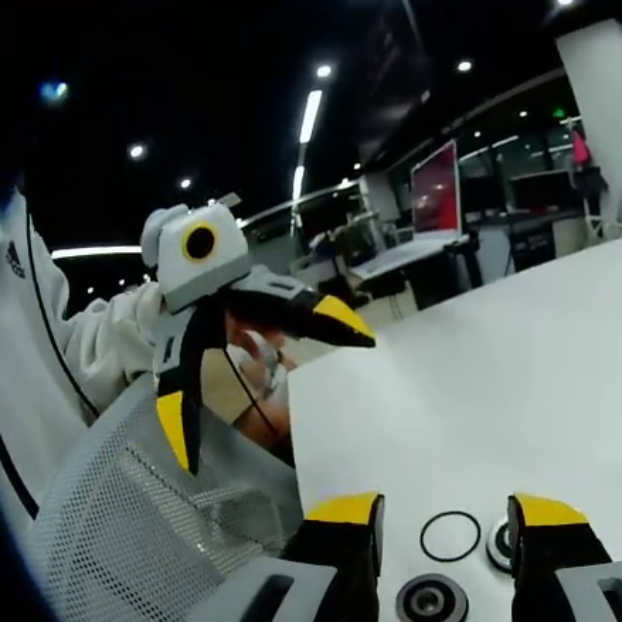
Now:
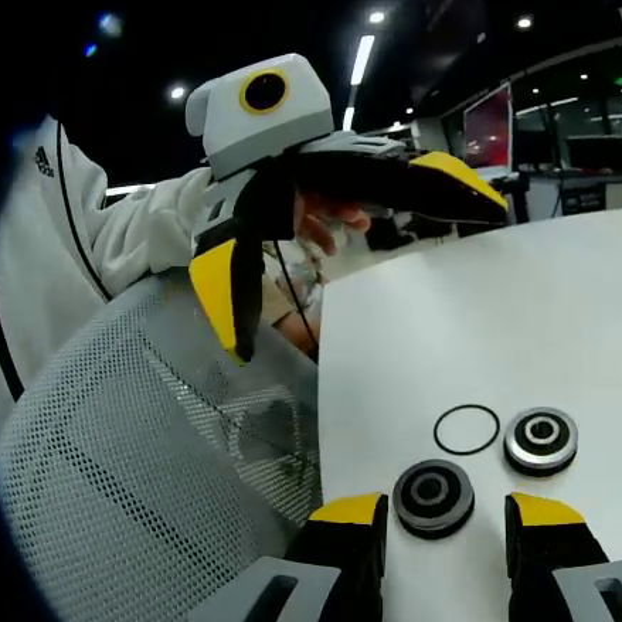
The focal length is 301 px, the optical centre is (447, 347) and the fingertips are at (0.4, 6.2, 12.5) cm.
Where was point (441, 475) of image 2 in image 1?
[436, 588]
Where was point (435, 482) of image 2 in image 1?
[432, 595]
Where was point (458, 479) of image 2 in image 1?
[451, 591]
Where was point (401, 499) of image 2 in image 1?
[404, 609]
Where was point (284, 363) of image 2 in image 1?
[254, 465]
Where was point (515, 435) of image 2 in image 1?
[496, 542]
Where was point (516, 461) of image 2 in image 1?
[500, 565]
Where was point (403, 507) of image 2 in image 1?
[406, 616]
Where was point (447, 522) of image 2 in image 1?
out of view
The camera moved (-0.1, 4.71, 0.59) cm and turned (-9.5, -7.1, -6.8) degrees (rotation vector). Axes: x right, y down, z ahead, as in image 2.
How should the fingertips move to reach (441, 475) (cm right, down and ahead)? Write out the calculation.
Match in image 1: (436, 588)
Lens distortion: too large to triangulate
Estimated depth ≈ 14.6 cm
Right of the camera ≈ -0.3 cm
Down from the camera ≈ 6.7 cm
Offset = (right, down, depth) - fingertips = (-0.3, 6.7, 14.6) - (0.4, 6.2, 12.5) = (-0.7, 0.5, 2.1) cm
Would closing now pinch that exact spot? no
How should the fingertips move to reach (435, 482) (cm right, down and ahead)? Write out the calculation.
Match in image 1: (432, 595)
Lens distortion: too large to triangulate
Estimated depth ≈ 14.3 cm
Right of the camera ≈ -0.6 cm
Down from the camera ≈ 6.9 cm
Offset = (right, down, depth) - fingertips = (-0.6, 6.9, 14.3) - (0.4, 6.2, 12.5) = (-1.0, 0.7, 1.8) cm
Would closing now pinch that exact spot? no
